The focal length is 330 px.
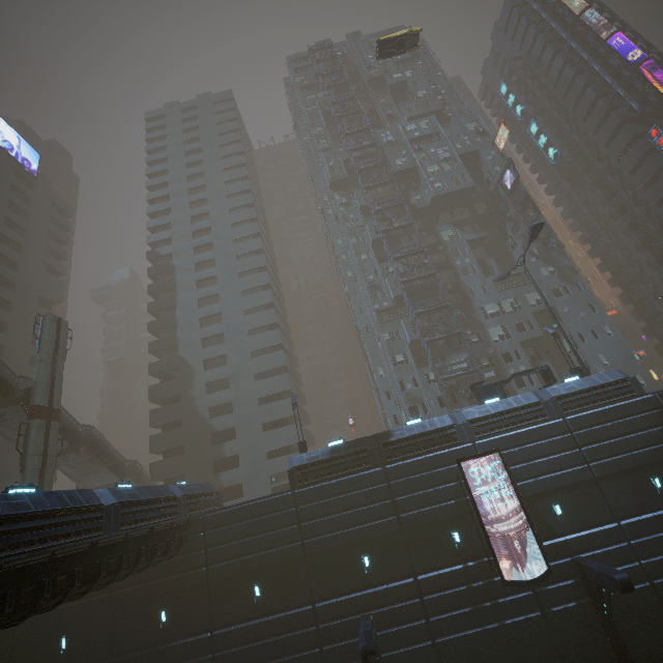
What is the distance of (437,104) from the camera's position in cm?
5303

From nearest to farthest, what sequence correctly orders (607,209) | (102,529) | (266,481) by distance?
1. (102,529)
2. (266,481)
3. (607,209)

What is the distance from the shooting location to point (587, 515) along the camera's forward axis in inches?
758

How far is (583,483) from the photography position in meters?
19.9

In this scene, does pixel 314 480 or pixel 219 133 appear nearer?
pixel 314 480

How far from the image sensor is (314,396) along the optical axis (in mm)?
70000

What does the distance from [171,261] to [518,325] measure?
4684cm

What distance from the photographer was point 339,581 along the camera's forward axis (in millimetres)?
19266

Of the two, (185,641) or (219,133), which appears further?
(219,133)

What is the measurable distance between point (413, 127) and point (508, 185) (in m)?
17.0

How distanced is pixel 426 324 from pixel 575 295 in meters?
18.4

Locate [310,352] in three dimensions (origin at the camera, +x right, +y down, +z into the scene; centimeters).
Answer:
(-480, 480, 7494)

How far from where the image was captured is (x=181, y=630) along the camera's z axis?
19.1 meters

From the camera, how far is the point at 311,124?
56406mm

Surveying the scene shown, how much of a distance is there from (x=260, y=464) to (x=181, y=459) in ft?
29.5

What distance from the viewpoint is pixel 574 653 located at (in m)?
17.0

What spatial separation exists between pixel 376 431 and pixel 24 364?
178ft

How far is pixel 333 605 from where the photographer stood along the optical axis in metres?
18.7

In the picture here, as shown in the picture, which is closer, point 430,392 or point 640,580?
point 640,580

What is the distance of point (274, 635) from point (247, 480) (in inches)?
697

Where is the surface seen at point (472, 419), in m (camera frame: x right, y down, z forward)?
(9.46, 5.86, 22.19)

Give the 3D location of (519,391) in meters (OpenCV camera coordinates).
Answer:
(20.33, 6.44, 35.84)

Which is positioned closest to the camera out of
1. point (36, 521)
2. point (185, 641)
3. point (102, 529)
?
point (36, 521)
